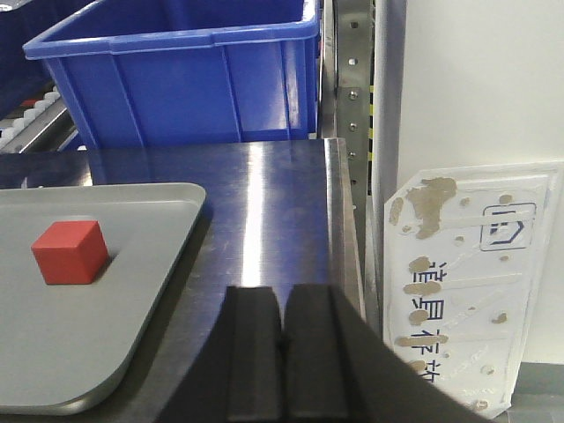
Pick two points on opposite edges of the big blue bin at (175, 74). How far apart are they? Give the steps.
Real size ≈ 32.6 cm
Edge pixels: (52, 74), (315, 74)
Size in pixels = 315 - 52 = 263 px
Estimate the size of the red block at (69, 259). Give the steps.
Real size ≈ 4.7 cm
Edge pixels: (68, 221), (70, 283)
Size in pixels = √((70 - 68)² + (283 - 221)²) = 62 px
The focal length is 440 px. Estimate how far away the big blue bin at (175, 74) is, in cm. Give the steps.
Depth = focal length × real size / size in pixels = 440 × 32.6 / 263 = 54.5 cm
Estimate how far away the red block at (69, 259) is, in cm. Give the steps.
Depth = focal length × real size / size in pixels = 440 × 4.7 / 62 = 33.4 cm
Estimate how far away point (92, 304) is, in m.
0.30
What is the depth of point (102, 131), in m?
0.60
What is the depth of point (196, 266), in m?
0.34
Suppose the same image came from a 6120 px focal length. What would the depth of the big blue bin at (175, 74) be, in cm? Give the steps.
Depth = focal length × real size / size in pixels = 6120 × 32.6 / 263 = 758.6 cm
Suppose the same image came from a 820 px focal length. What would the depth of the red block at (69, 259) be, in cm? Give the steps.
Depth = focal length × real size / size in pixels = 820 × 4.7 / 62 = 62.2 cm
